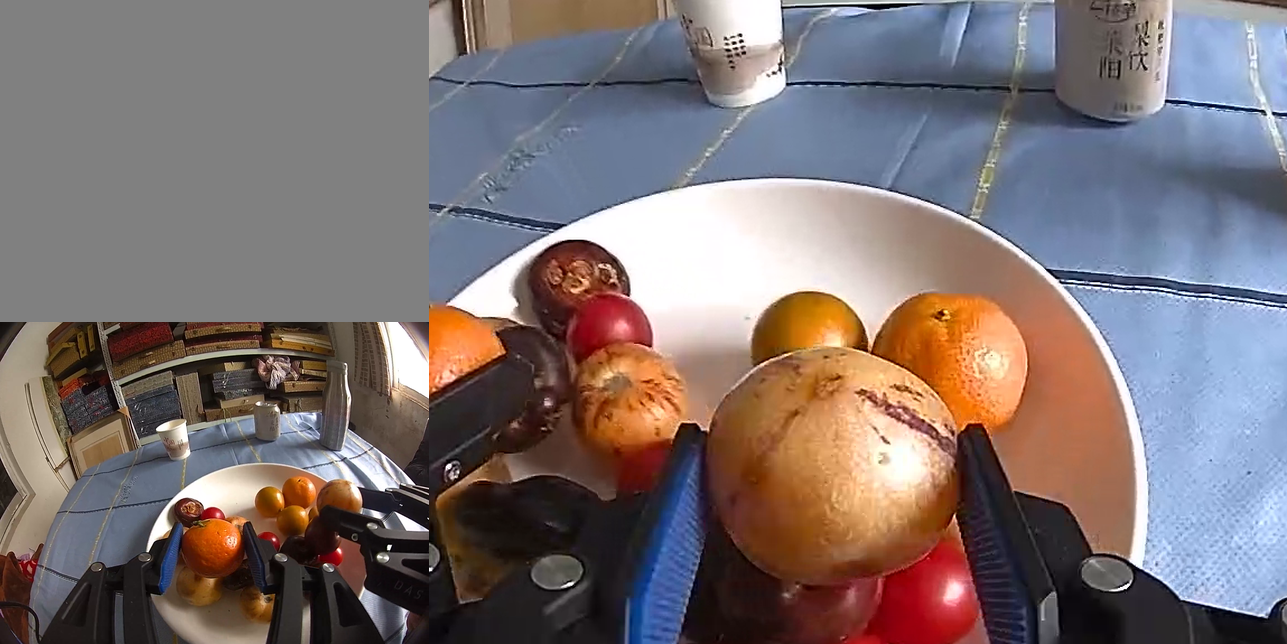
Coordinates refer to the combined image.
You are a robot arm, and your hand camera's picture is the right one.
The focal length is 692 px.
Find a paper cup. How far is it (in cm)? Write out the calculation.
Position in the image: (734, 29)
Edge pixels: (683, 34), (783, 28)
Span in the image = √((783 − 683)² + (34 − 28)²) = 100 px
Real span ≈ 6.0 cm
Distance = focal length × real span / span in the image = 692 × 6.0 / 100 = 41.5 cm
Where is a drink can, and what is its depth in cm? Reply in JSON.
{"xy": [1115, 29], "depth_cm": 31.2}
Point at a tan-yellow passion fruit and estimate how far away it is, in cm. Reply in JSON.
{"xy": [832, 464], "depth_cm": 10.5}
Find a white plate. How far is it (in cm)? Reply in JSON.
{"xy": [1090, 402], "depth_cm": 18.3}
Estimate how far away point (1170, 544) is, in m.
0.174
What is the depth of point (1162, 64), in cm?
32.7
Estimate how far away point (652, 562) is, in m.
0.081
